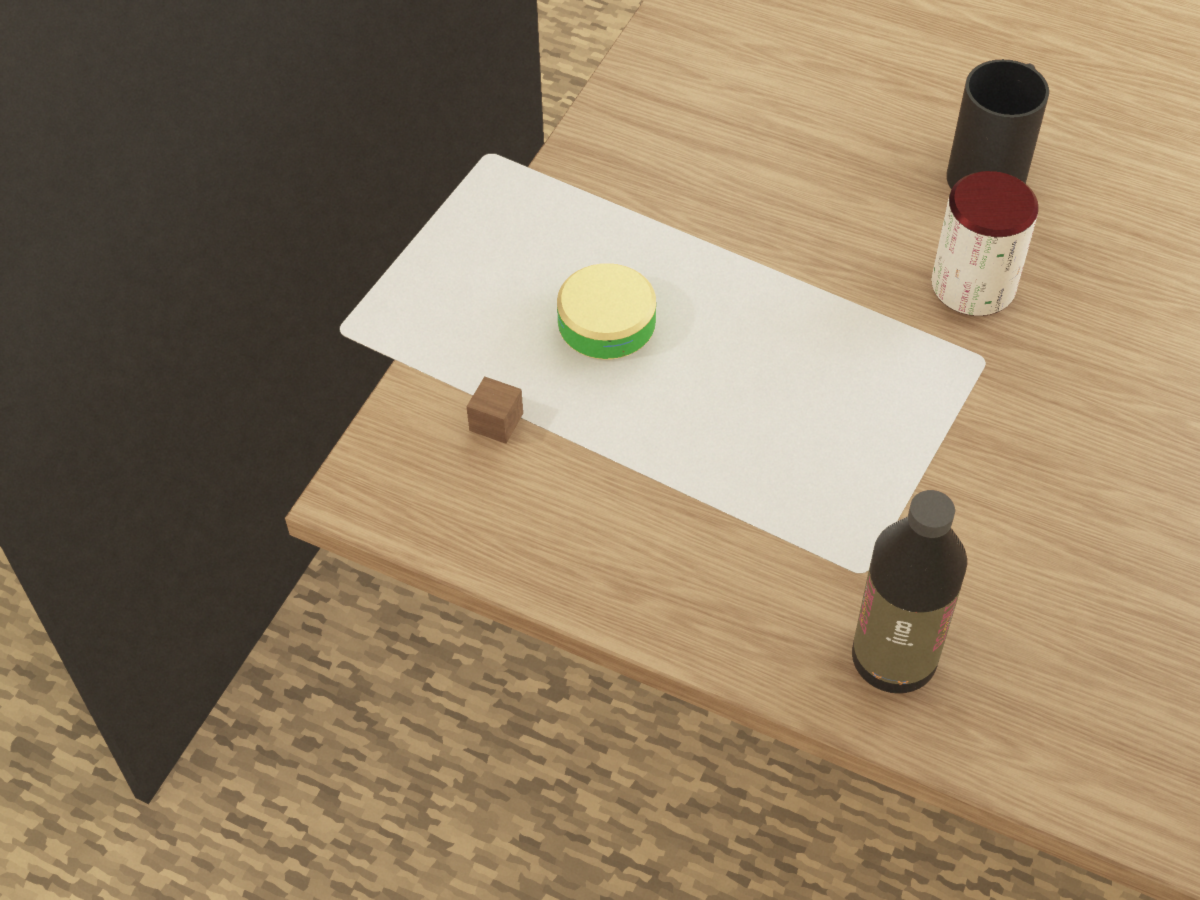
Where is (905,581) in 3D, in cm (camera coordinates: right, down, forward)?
(20.9, 9.0, 121.9)

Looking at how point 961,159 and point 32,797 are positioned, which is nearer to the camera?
point 961,159

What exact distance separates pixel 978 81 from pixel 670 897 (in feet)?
3.531

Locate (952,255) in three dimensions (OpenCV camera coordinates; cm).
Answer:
(29.7, -16.4, 150.1)

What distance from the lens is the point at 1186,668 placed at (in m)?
1.346

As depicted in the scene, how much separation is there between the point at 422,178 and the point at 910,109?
0.826 meters

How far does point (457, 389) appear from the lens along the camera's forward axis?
1507mm

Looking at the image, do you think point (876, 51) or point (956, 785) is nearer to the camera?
point (956, 785)

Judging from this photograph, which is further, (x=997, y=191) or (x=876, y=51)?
(x=876, y=51)

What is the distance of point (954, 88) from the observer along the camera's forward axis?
1.710 meters

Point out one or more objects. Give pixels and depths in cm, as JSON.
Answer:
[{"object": "can", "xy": [984, 242], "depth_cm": 146.7}, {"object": "bottle", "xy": [910, 596], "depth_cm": 122.3}]

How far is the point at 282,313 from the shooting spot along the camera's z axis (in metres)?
2.096

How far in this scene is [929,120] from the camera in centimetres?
168.6

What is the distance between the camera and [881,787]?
224.1 centimetres

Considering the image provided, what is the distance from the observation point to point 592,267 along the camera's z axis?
1537mm

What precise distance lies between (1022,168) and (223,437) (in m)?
0.976

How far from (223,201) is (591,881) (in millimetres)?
928

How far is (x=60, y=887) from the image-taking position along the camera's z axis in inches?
85.69
